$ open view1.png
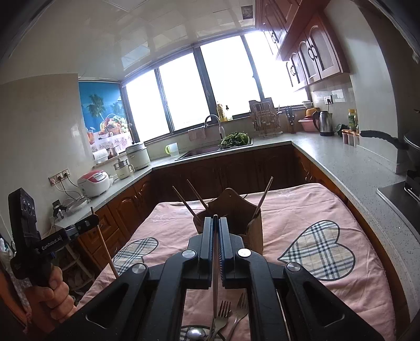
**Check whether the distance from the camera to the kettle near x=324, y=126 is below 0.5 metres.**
no

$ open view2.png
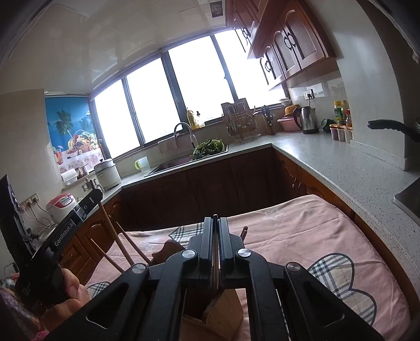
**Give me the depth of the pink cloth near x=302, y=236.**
around 0.333 metres

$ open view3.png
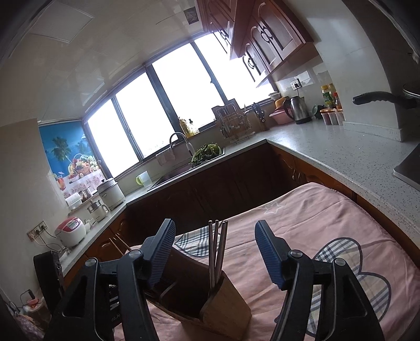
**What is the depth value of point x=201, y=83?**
around 1.704 metres

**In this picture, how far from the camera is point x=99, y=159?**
around 2.029 metres

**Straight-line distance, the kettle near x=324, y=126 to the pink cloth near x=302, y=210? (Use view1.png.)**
around 1.085 metres

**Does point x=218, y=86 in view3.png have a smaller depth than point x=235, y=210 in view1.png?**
no

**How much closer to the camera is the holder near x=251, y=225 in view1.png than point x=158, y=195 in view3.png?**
1.068 metres

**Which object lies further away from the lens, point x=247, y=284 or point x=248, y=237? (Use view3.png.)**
point x=248, y=237

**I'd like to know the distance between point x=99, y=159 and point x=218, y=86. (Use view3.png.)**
around 2.008 metres

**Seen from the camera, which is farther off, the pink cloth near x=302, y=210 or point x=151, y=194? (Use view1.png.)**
point x=151, y=194

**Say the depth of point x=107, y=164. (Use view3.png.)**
around 2.114 metres

